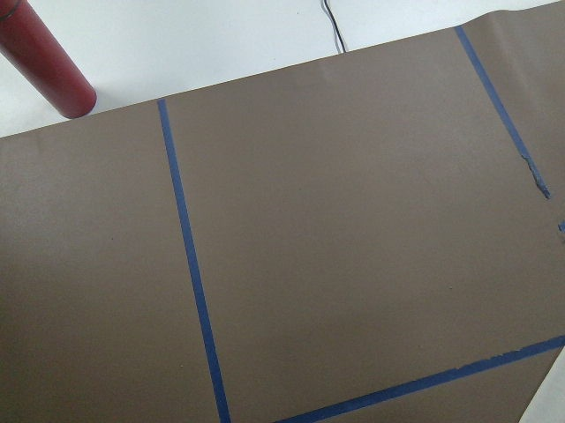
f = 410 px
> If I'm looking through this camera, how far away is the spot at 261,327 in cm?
Approximately 42.5 centimeters.
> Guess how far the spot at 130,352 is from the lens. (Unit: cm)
The spot at 130,352 sits about 42.0 centimeters away.
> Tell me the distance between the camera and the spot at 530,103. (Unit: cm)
That's 50.2 centimeters.
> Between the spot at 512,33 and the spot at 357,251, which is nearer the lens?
That would be the spot at 357,251.
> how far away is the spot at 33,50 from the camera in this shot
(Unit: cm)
The camera is 49.4 centimeters from the spot at 33,50.
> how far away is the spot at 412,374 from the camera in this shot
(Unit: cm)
40.6 centimeters.
